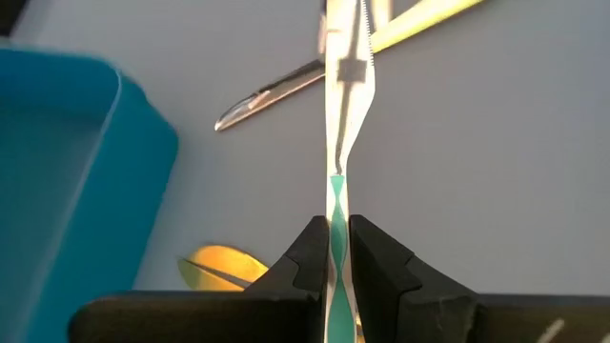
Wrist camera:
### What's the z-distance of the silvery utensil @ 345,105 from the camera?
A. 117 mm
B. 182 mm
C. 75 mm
A.

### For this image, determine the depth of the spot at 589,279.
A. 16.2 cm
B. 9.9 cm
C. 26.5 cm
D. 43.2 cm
A.

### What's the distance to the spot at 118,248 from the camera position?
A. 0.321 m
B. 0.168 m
B.

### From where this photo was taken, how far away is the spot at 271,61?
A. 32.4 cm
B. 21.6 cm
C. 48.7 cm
B.

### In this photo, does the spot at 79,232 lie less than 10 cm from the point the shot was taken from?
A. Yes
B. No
B.

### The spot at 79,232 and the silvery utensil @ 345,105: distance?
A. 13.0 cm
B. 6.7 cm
A.

